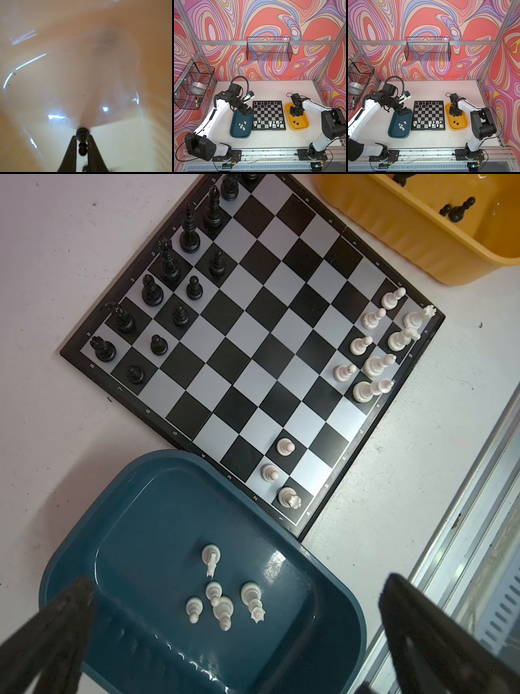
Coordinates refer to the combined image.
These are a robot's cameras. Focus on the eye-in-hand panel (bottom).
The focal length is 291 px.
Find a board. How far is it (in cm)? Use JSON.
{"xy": [267, 354], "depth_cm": 29.0}
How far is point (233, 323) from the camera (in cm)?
28.8
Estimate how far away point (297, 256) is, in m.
0.30
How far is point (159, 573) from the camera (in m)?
0.28
